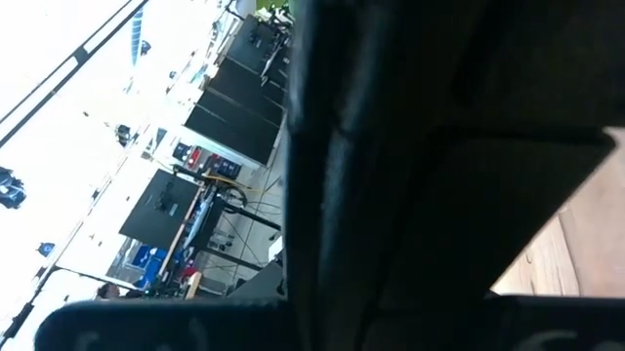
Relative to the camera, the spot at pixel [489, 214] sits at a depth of 0.053 m.
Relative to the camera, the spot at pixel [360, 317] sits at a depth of 0.065 m.
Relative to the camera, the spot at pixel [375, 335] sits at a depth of 0.068 m.
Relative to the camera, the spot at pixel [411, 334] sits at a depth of 0.067 m.
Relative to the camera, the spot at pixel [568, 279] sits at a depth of 0.293 m.
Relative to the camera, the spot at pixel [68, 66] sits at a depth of 2.324 m.
